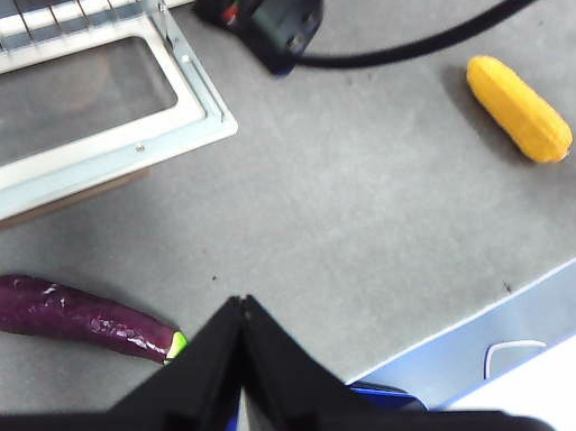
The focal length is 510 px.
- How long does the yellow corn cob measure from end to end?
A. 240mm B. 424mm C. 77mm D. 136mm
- D
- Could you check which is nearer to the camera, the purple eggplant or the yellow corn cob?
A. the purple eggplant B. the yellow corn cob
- A
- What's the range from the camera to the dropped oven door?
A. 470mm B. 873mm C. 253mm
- A
